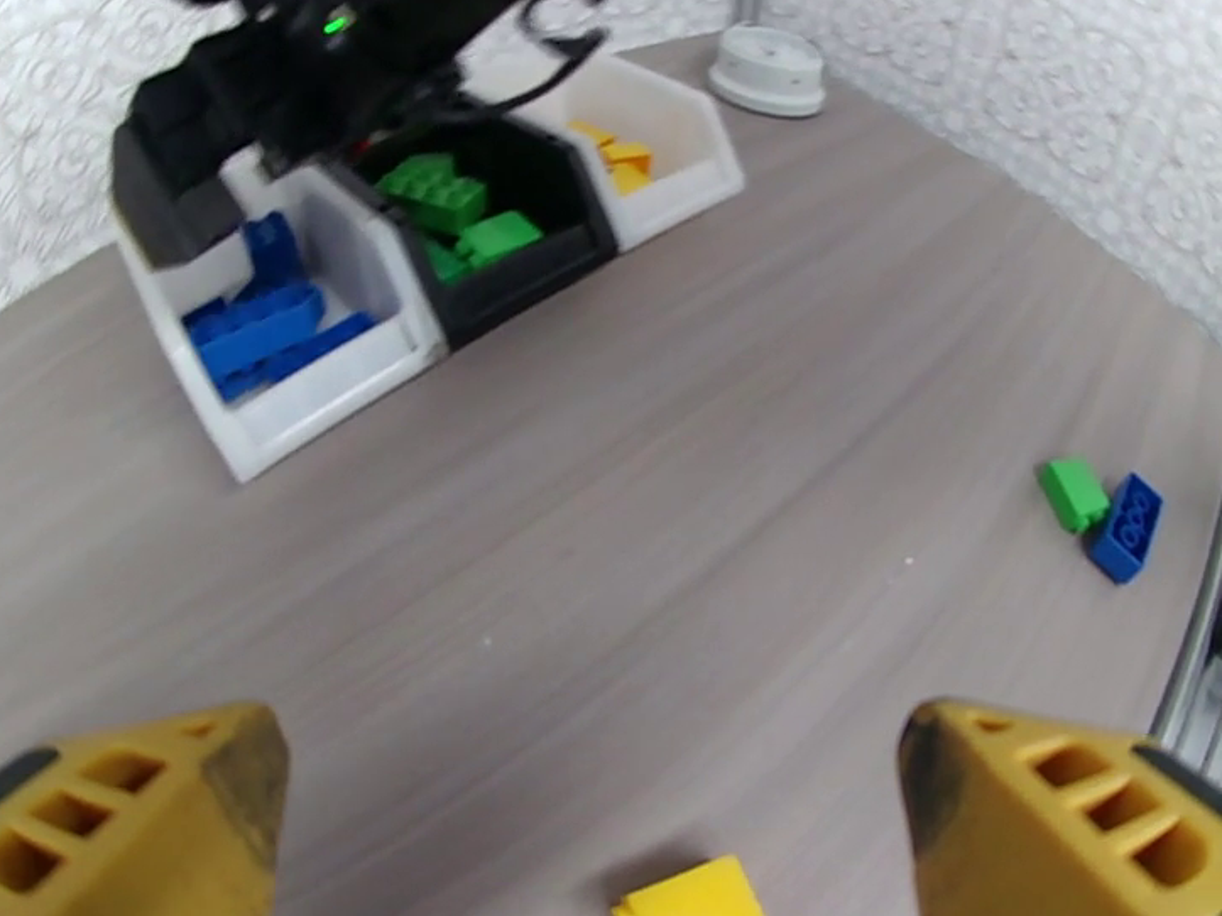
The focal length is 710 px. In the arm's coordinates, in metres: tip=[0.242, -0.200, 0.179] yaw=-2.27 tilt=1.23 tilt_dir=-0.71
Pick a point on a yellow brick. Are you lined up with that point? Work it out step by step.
Yellow brick: pixel (703, 908)
Spot straight below the gripper: (564, 866)
Gap right in the image ≈ 0.044 m
Gap up in the image ≈ -0.020 m
Image right, in the arm's axes = (cos(yaw), sin(yaw)) = (cos(-2.27), sin(-2.27)) = (-0.644, -0.765)
Image up, in the arm's axes = (-sin(yaw), cos(yaw)) = (0.765, -0.644)
Move = gap right × image right + gap up × image up = 0.044 × (-0.644, -0.765) + (-0.020) × (0.765, -0.644) = (-0.044, -0.021) m
Target = tip + move = (0.242, -0.200) + (-0.044, -0.021) = (0.198, -0.221) m
Distance to move = √((-0.044)² + (-0.021)²) = 0.049 m
Lined up (within 0.02 m)? 0.049 ≥ 0.02, so no
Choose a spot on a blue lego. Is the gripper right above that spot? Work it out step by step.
Blue lego: pixel (1121, 548)
Spot straight below the gripper: (564, 866)
Gap right in the image ≈ 0.291 m
Gap up in the image ≈ 0.110 m
Image right, in the arm's axes = (cos(yaw), sin(yaw)) = (cos(-2.27), sin(-2.27)) = (-0.644, -0.765)
Image up, in the arm's axes = (-sin(yaw), cos(yaw)) = (0.765, -0.644)
Move = gap right × image right + gap up × image up = 0.291 × (-0.644, -0.765) + 0.110 × (0.765, -0.644) = (-0.103, -0.293) m
Target = tip + move = (0.242, -0.200) + (-0.103, -0.293) = (0.139, -0.493) m
Distance to move = √((-0.103)² + (-0.293)²) = 0.311 m
Lined up (within 0.02 m)? 0.311 ≥ 0.02, so no
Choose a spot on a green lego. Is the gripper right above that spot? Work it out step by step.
Green lego: pixel (1069, 480)
Spot straight below the gripper: (564, 866)
Gap right in the image ≈ 0.276 m
Gap up in the image ≈ 0.160 m
Image right, in the arm's axes = (cos(yaw), sin(yaw)) = (cos(-2.27), sin(-2.27)) = (-0.644, -0.765)
Image up, in the arm's axes = (-sin(yaw), cos(yaw)) = (0.765, -0.644)
Move = gap right × image right + gap up × image up = 0.276 × (-0.644, -0.765) + 0.160 × (0.765, -0.644) = (-0.055, -0.314) m
Target = tip + move = (0.242, -0.200) + (-0.055, -0.314) = (0.187, -0.514) m
Distance to move = √((-0.055)² + (-0.314)²) = 0.319 m
Lined up (within 0.02 m)? 0.319 ≥ 0.02, so no
